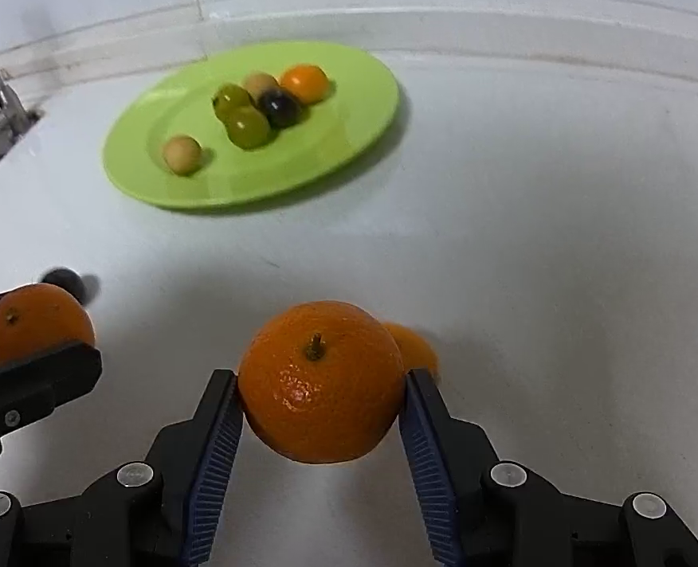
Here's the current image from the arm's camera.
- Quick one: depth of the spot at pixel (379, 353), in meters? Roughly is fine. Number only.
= 0.11
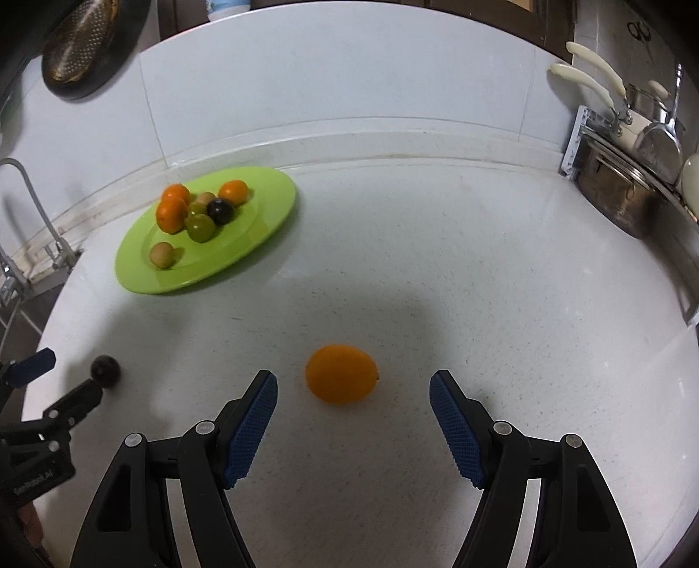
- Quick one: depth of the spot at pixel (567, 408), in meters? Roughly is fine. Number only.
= 0.13
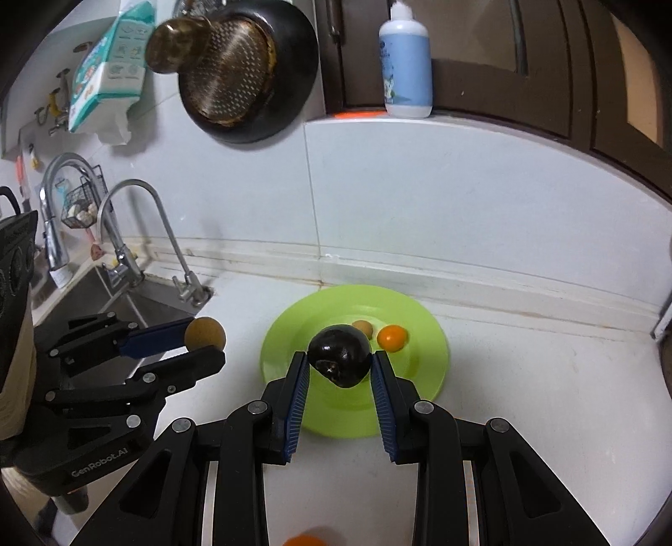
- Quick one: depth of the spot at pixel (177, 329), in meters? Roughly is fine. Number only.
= 0.14
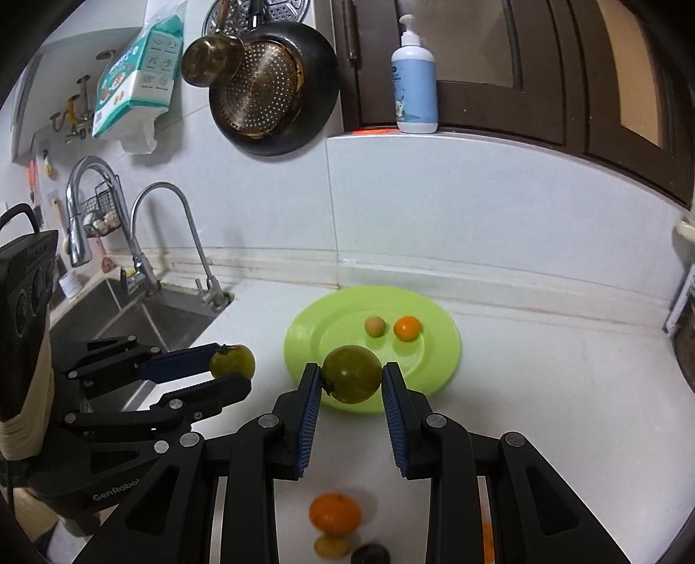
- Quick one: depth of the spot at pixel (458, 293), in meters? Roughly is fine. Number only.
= 0.39
